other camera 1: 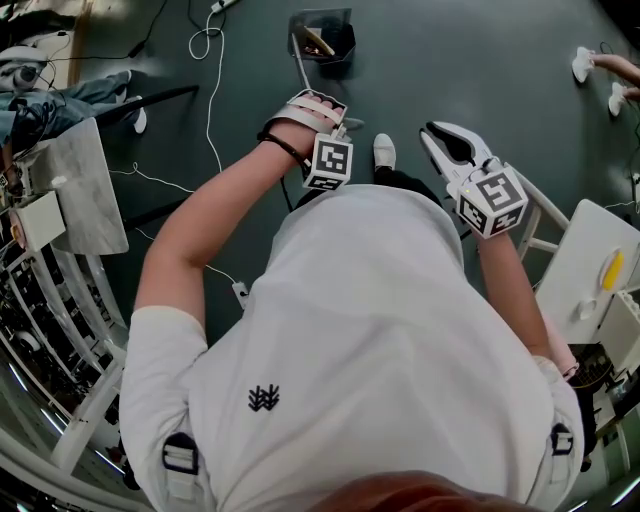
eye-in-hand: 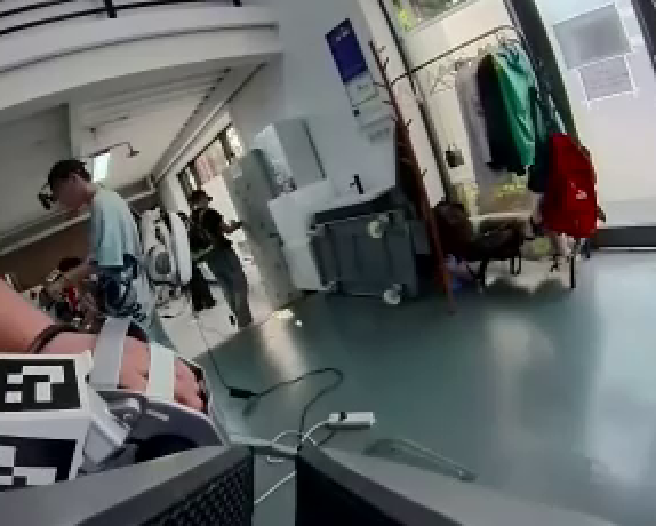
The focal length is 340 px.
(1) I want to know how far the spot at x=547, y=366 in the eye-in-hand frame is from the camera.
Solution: 1.33 m
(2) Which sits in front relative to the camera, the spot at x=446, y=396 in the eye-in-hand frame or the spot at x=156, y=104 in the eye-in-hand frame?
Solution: the spot at x=446, y=396 in the eye-in-hand frame
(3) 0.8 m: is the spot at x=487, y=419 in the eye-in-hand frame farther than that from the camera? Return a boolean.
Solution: true
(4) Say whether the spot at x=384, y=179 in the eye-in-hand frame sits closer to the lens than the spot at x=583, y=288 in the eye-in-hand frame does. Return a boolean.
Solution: false
